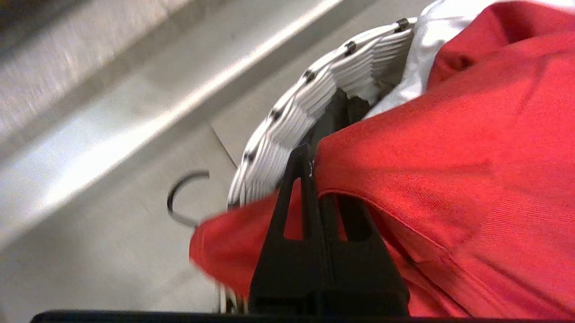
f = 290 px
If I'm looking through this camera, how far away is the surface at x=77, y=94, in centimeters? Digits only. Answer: 36.6
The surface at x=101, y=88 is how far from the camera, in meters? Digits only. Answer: 0.366
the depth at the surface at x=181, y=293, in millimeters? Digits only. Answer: 548
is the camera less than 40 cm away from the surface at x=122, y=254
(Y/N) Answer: N
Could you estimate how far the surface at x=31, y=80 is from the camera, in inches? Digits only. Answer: 14.8
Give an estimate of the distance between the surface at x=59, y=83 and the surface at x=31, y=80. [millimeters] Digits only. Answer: 38
